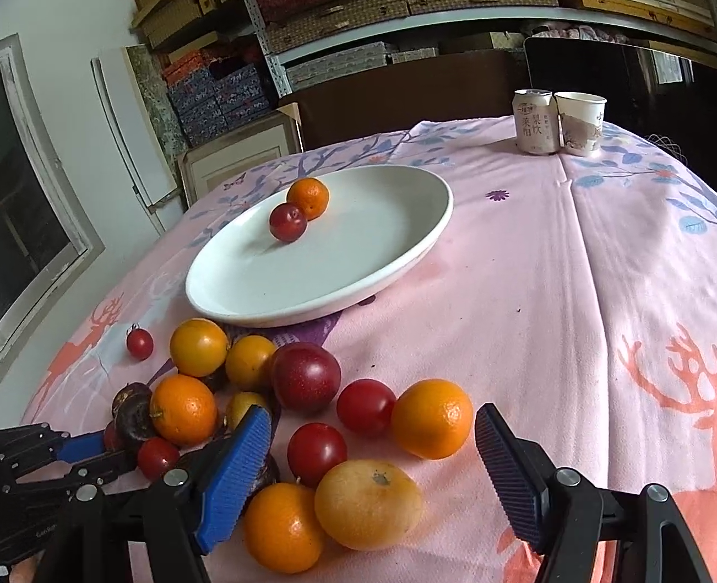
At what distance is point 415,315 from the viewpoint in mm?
221

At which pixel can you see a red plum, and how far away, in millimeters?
(288, 222), 324 millimeters

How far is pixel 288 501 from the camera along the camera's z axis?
11.4cm

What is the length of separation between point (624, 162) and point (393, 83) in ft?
3.152

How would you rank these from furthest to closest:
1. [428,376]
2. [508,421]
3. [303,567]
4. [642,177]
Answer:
[642,177] > [428,376] > [508,421] > [303,567]

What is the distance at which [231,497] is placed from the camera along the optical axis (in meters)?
0.072

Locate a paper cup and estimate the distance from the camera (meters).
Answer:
(581,123), 0.331 meters

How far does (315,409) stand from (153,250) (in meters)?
0.489

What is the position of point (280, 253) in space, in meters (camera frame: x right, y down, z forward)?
(-0.079, -0.039, 0.337)

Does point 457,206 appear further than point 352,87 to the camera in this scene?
No

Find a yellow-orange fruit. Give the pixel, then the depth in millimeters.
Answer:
(369,503), 103 millimeters

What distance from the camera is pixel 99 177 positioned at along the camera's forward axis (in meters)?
1.056

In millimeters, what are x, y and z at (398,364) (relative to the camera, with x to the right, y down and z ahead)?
(23, 42, 193)

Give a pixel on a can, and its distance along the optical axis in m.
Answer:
(534,120), 0.366 m

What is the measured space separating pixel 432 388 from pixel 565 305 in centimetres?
11.4

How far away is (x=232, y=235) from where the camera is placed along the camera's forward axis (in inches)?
14.51

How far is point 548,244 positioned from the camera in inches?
9.37

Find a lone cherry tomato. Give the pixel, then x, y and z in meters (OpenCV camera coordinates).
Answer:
(139,343), at (-0.209, 0.044, 0.272)

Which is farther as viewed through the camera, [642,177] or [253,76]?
[253,76]

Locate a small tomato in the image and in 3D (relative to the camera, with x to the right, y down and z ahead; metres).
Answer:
(317, 453), at (-0.019, 0.071, 0.138)

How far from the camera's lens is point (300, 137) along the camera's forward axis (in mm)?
1212

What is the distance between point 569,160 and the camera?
35.4 cm

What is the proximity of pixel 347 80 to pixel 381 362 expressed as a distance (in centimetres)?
122.0
